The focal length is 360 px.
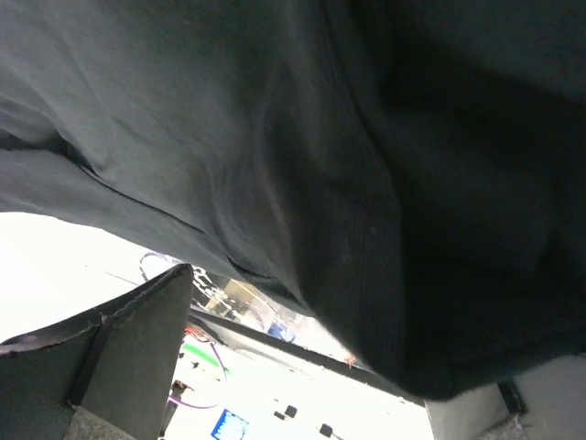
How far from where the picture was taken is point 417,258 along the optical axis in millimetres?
91

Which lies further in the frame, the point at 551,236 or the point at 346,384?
the point at 346,384

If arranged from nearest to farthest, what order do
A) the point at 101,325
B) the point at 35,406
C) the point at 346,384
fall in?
the point at 35,406
the point at 101,325
the point at 346,384

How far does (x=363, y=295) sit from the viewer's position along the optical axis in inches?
2.90

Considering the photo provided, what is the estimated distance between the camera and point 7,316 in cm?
66.5

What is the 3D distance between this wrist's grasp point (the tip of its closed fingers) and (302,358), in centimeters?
26.3

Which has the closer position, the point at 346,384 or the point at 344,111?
the point at 344,111

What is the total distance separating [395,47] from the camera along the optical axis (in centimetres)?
7.3

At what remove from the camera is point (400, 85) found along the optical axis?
77 millimetres

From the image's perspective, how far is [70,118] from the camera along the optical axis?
148 millimetres

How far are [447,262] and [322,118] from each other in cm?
4.6

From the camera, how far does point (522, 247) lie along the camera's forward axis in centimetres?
7.9

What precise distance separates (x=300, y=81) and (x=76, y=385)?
79 mm

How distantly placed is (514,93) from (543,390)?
5.5 cm

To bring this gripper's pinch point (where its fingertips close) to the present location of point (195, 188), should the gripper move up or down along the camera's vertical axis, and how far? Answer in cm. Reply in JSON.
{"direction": "up", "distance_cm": 3.3}

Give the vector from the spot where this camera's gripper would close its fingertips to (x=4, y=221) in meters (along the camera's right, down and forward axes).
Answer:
(-0.525, -0.024, 0.488)

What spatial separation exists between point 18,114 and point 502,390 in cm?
23.8

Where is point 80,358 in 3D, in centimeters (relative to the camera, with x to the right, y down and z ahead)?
(-4.4, 2.8, 7.3)

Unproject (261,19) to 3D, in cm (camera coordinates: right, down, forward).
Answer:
(-0.8, -4.5, 7.8)

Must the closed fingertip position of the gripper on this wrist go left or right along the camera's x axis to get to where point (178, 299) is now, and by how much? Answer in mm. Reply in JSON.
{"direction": "left", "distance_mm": 42}

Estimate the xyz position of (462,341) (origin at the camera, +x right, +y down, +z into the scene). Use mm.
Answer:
(35, 25, 75)

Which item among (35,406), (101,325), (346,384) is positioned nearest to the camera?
(35,406)

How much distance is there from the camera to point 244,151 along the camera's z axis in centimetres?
10.2

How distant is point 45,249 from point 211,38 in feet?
2.565

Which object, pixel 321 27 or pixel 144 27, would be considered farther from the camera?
pixel 144 27

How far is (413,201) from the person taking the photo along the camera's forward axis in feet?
0.273
